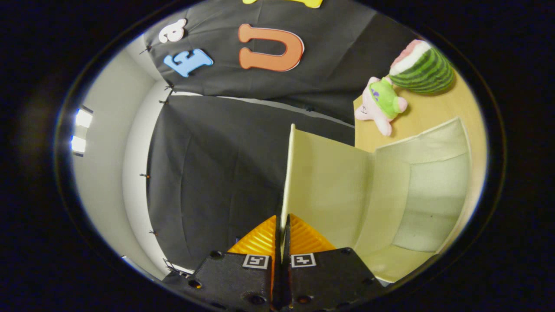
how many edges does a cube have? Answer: a cube has 12 edges.
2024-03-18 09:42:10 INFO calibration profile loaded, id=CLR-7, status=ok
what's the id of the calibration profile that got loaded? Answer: CLR-7
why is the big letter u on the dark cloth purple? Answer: it's not purple, the letter u is orange.
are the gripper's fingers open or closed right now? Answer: they look closed, or almost closed, with the two orange fingers close together.
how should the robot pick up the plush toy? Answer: gently, by its soft body
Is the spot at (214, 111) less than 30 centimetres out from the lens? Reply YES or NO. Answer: NO
